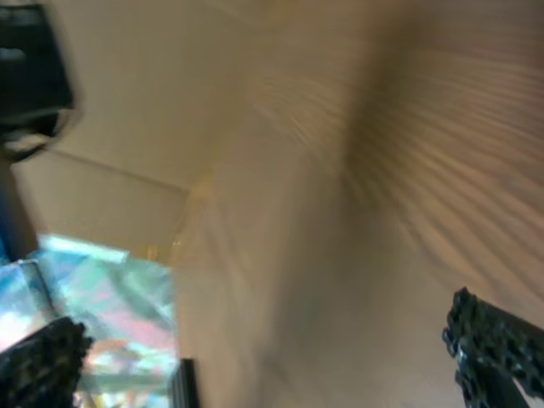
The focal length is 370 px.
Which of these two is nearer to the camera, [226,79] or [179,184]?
[226,79]

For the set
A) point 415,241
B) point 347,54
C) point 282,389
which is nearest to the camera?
point 415,241

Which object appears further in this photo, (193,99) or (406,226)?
(193,99)

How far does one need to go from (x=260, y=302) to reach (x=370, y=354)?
0.627 feet

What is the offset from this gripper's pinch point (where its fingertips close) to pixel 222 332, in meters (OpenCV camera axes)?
(-0.065, 0.150, 0.430)

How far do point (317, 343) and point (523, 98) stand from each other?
25.0 centimetres

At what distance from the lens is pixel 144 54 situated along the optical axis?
688 millimetres

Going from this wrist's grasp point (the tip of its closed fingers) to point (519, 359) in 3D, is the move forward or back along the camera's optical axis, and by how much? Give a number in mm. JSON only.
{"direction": "back", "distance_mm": 24}

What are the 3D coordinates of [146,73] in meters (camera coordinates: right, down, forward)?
(-0.246, -0.257, 0.705)

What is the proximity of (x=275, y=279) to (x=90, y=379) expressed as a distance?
920 millimetres

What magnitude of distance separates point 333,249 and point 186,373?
36.4 cm

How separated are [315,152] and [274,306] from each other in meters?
0.187

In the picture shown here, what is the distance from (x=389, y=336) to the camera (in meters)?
0.277

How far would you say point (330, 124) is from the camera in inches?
17.03

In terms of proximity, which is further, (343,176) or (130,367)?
(130,367)

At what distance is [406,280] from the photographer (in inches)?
10.98

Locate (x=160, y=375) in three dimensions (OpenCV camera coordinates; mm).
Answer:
(-348, 534, 1123)

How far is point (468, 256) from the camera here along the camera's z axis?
9.56 inches

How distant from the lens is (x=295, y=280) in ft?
1.319

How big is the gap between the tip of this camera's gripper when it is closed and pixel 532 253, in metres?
0.190

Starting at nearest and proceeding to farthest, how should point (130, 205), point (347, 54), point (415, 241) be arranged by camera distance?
point (415, 241), point (347, 54), point (130, 205)

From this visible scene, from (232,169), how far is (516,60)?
0.490 m

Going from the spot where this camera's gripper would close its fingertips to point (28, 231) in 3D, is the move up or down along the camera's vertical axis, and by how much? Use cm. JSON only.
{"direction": "up", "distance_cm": 2.4}

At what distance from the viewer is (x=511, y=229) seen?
0.224 metres

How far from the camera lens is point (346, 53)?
0.446 metres

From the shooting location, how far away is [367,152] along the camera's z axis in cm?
35.9

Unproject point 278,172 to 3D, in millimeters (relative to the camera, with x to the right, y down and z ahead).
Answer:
(8, -43, 512)
